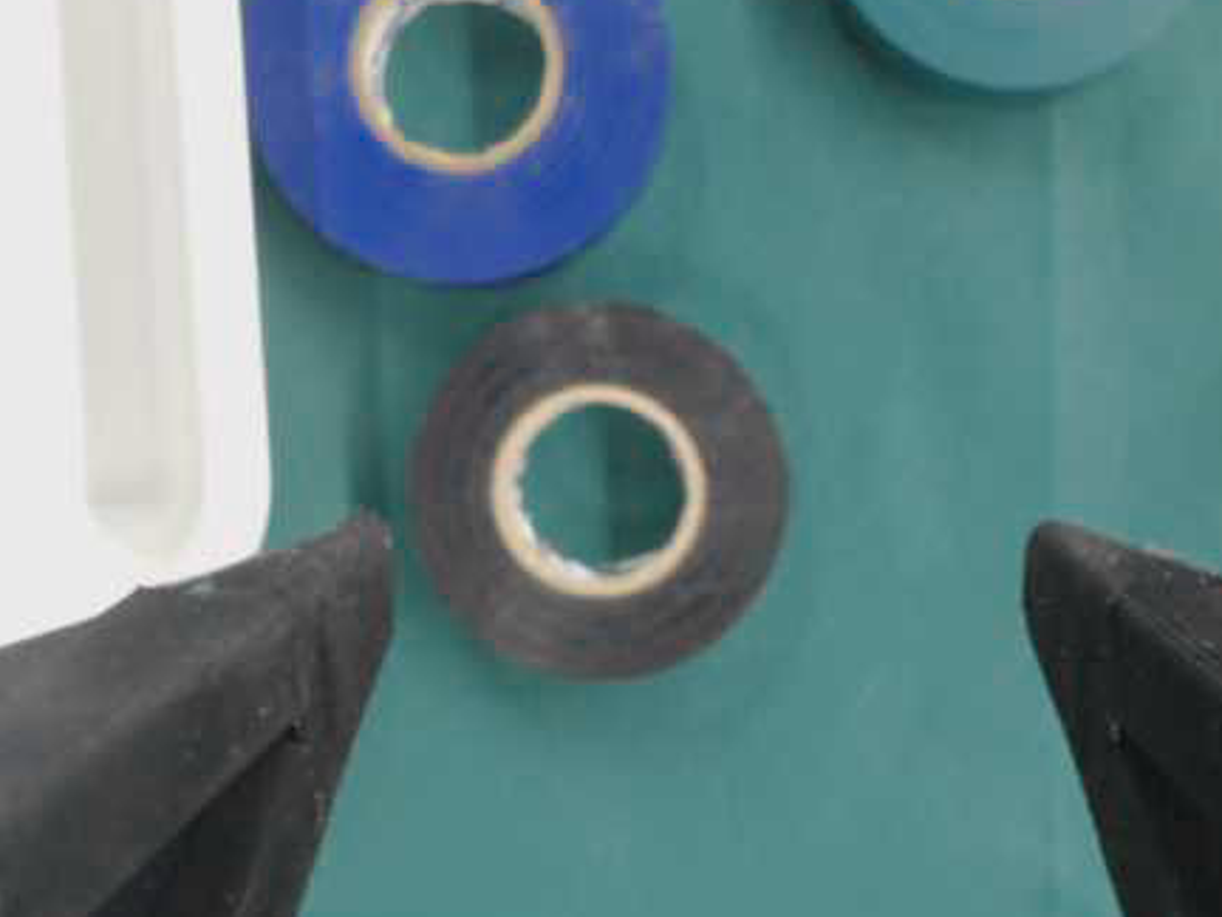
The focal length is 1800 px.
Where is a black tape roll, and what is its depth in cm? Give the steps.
Pixel: (555, 615)
Opposite edges: (411, 492), (784, 492)
Span in the image = 784 − 411 = 373 px
Real span ≈ 6.5 cm
Distance = focal length × real span ÷ span in the image = 1800 × 6.5 ÷ 373 = 31.4 cm
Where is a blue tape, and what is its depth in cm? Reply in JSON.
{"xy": [1101, 1], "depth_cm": 31.6}
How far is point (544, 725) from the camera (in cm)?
33.3
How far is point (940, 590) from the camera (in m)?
0.335
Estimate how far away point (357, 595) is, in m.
0.153
